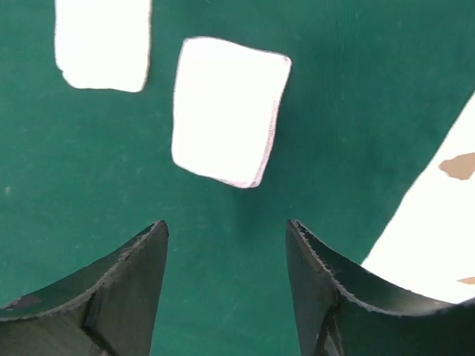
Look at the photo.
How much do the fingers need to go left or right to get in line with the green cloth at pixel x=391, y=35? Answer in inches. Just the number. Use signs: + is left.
-2.8

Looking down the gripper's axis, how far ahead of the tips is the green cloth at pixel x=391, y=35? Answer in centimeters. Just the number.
6.0

